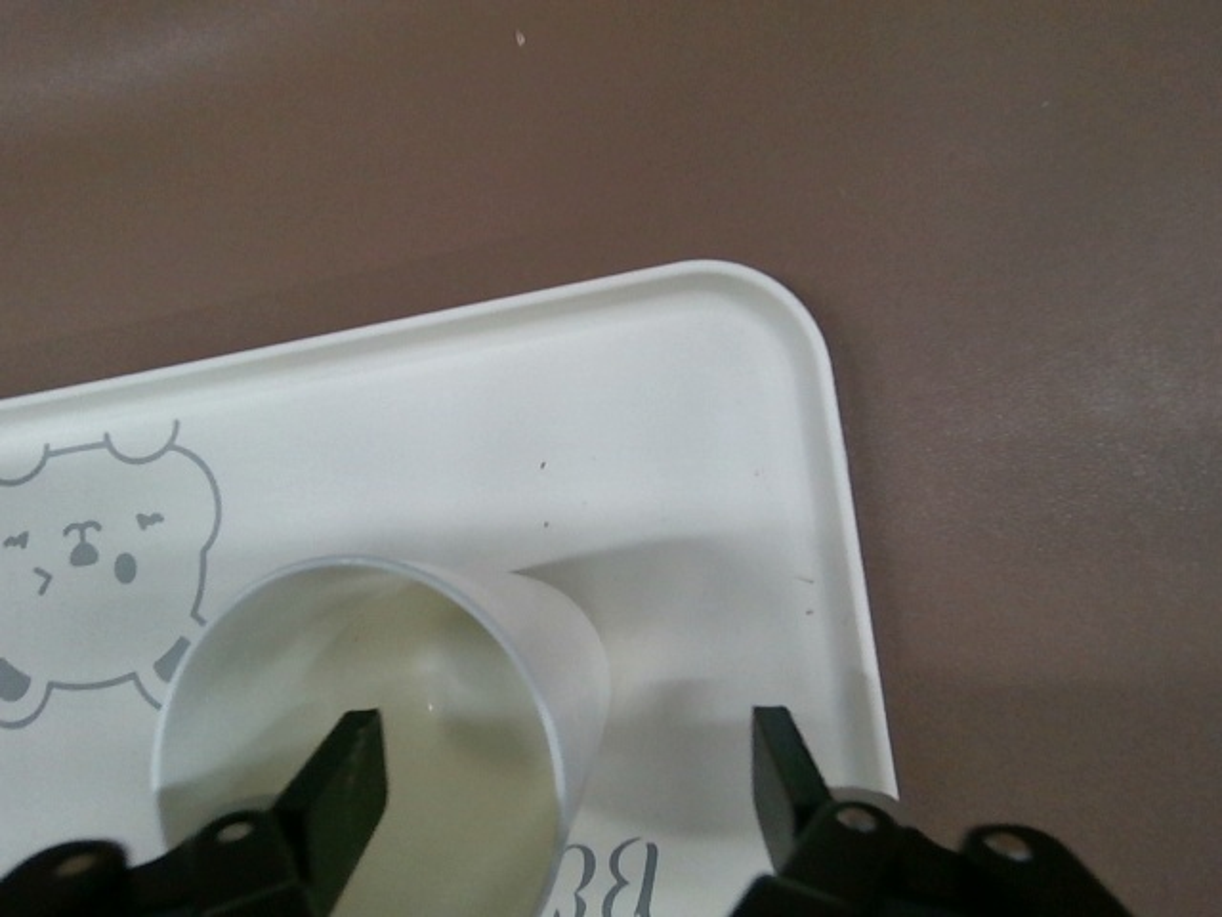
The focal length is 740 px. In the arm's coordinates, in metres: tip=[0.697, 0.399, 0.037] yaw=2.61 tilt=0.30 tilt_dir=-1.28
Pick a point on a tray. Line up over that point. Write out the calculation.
Tray: pixel (617, 438)
Going straight down, the gripper lands at: (588, 710)
Error right in the image ≈ 0.006 m
Error up in the image ≈ 0.069 m
Image right, in the arm's axes = (cos(yaw), sin(yaw)) = (cos(2.61), sin(2.61)) = (-0.862, 0.507)
Image up, in the arm's axes = (-sin(yaw), cos(yaw)) = (-0.507, -0.862)
Move = error right * image right + error up * image up = 0.006 * (-0.862, 0.507) + 0.069 * (-0.507, -0.862) = (-0.040, -0.056) m
New position = tip + move = (0.697, 0.399) + (-0.040, -0.056) = (0.657, 0.343) m
Length of the move = sqrt((-0.040)^2 + (-0.056)^2) = 0.069 m
Lined up already (within 0.02 m)? 0.069 >= 0.02, so no
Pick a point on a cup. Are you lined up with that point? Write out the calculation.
Cup: pixel (482, 667)
Going straight down, the gripper lands at: (588, 710)
Error right in the image ≈ -0.034 m
Error up in the image ≈ 0.007 m
Image right, in the arm's axes = (cos(yaw), sin(yaw)) = (cos(2.61), sin(2.61)) = (-0.862, 0.507)
Image up, in the arm's axes = (-sin(yaw), cos(yaw)) = (-0.507, -0.862)
Move = error right * image right + error up * image up = -0.034 * (-0.862, 0.507) + 0.007 * (-0.507, -0.862) = (0.026, -0.023) m
New position = tip + move = (0.697, 0.399) + (0.026, -0.023) = (0.723, 0.376) m
Length of the move = sqrt(0.026^2 + (-0.023)^2) = 0.035 m
Lined up (within 0.02 m)? 0.035 >= 0.02, so no
